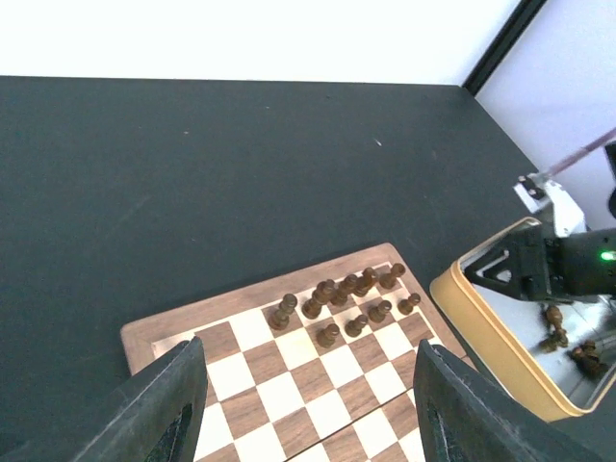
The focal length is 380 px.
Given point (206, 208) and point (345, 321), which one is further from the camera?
point (206, 208)

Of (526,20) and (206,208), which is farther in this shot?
(526,20)

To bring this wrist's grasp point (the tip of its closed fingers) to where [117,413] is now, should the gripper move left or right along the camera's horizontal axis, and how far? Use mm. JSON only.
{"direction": "left", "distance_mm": 30}

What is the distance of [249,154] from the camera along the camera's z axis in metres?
0.484

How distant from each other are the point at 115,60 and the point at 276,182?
0.283 m

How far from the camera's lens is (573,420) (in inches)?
15.59

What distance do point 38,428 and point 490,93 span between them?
2.952 feet

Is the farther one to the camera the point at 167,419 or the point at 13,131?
the point at 13,131

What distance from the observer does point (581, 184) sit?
0.667 metres

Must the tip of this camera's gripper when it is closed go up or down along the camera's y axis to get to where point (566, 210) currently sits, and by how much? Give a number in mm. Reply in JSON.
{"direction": "up", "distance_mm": 55}

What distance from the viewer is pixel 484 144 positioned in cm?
67.3

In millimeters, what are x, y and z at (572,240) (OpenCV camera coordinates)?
(234, 6, 331)

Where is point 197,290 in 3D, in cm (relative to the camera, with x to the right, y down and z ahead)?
(-10.6, 5.4, 35.9)

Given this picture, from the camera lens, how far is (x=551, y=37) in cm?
67.5

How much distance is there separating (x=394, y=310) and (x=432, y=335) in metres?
0.045

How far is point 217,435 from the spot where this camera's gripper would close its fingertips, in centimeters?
22.2

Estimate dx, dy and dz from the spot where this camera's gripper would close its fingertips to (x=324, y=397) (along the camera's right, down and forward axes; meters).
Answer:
(0.012, 0.103, 0.215)

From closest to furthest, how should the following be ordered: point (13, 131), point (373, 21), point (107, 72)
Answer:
point (13, 131) → point (107, 72) → point (373, 21)

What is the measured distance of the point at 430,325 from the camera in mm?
383

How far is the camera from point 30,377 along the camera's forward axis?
280 mm

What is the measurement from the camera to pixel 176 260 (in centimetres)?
37.0

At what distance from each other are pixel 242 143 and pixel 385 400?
1.137 ft

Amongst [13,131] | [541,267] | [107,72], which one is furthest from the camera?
[107,72]

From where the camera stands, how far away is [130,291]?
339 millimetres

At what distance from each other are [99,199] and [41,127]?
12.2cm

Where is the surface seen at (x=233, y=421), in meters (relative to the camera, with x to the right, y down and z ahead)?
(-0.057, 0.141, 0.281)

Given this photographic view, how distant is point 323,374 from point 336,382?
0.49 inches
